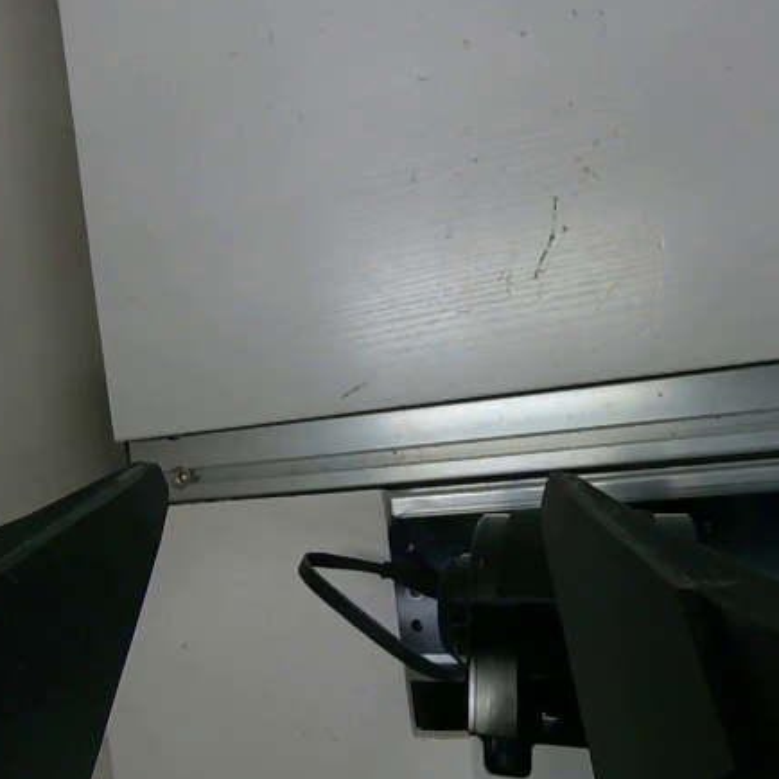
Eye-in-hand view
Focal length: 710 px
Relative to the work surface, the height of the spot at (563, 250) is 0 millimeters.
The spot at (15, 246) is 33 millimeters above the work surface.
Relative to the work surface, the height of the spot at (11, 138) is 28 millimeters.
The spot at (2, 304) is 47 millimeters above the work surface.
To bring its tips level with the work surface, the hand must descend 204 millimeters.
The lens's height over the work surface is 343 millimeters.
